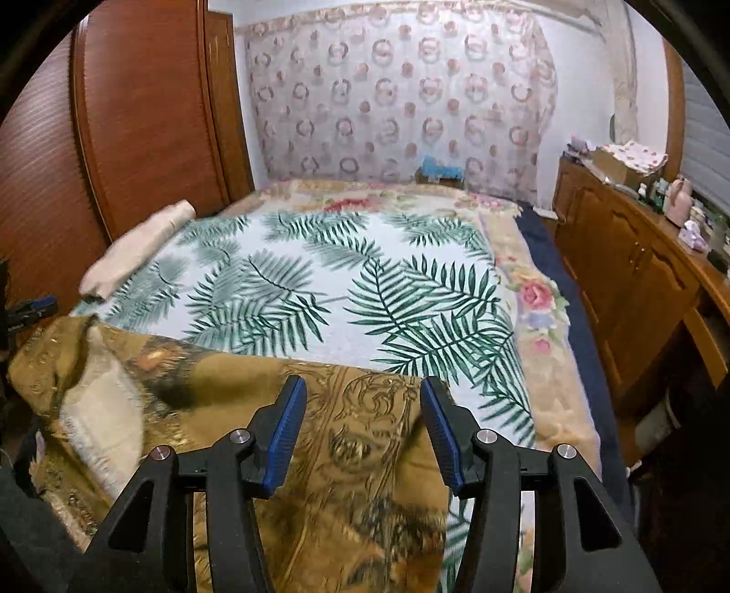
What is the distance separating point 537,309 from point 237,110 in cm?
229.9

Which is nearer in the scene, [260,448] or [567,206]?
[260,448]

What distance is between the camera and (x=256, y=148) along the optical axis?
1.979 meters

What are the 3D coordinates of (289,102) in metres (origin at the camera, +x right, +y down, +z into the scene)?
(-0.557, -1.591, 1.681)

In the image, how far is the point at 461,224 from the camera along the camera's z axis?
386 mm

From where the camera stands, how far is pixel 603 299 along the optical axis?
1.052m

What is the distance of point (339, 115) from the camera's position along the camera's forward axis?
5.588 ft

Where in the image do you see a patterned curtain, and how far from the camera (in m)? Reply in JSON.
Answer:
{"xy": [402, 91], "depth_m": 1.503}

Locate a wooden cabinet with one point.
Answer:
(639, 265)

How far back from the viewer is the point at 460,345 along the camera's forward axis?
228 millimetres

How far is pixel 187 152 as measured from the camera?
958 millimetres

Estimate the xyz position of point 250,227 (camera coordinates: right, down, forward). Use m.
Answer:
(-0.183, -0.138, 0.425)

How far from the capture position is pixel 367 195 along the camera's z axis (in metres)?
1.262

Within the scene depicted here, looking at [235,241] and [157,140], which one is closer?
[235,241]

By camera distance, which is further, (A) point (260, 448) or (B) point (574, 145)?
(B) point (574, 145)

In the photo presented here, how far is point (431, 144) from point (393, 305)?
6.266ft

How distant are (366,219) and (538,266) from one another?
702 millimetres

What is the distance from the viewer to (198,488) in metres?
0.062

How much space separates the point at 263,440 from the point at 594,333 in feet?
5.288
